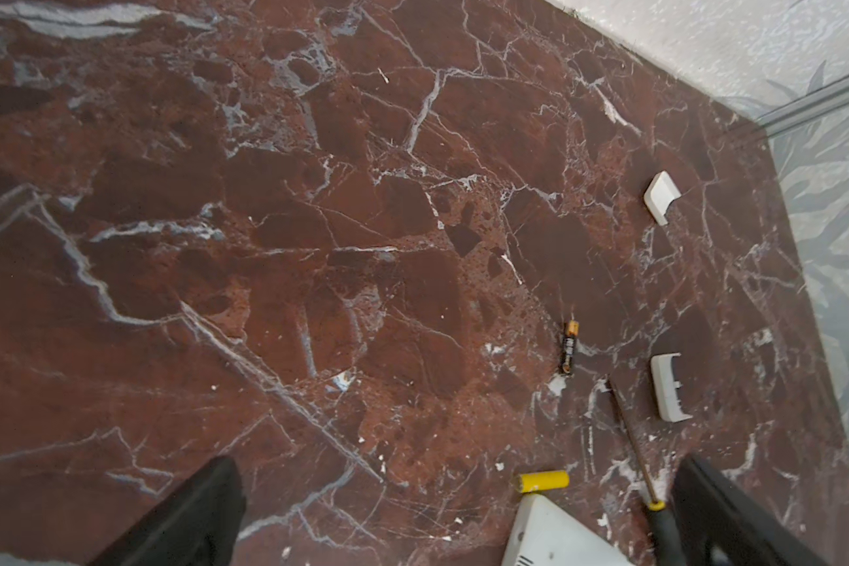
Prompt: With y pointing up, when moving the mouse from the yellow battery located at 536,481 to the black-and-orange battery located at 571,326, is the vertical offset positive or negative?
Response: positive

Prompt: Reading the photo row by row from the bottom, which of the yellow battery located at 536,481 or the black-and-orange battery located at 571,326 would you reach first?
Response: the yellow battery

